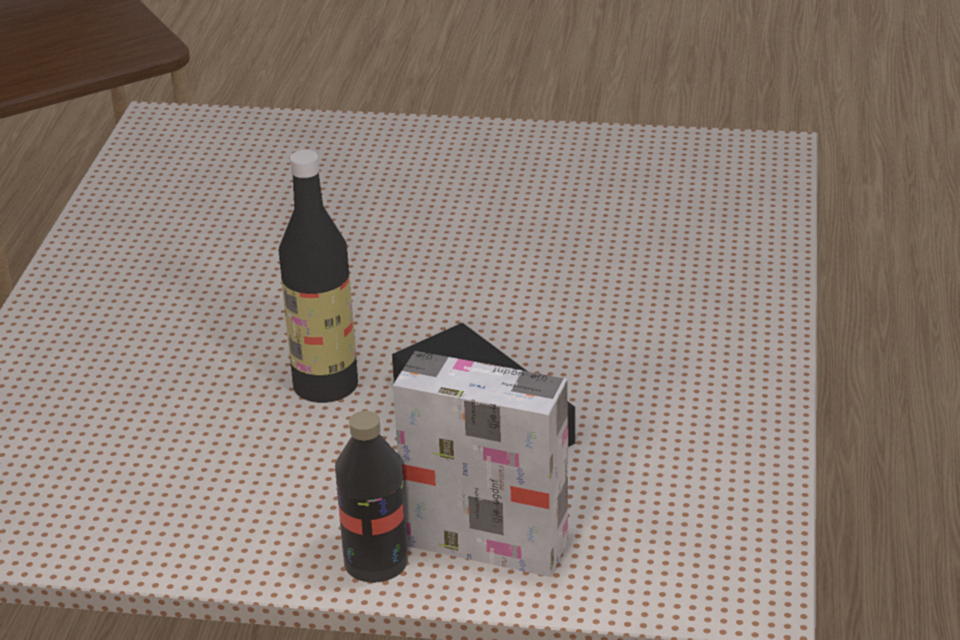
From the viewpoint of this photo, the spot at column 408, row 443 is 1.86 meters away.
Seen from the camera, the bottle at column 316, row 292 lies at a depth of 2.06 meters.
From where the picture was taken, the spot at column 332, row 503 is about 2.00 meters away.
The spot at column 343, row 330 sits 2.10 meters from the camera.
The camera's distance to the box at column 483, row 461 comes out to 1.84 meters.
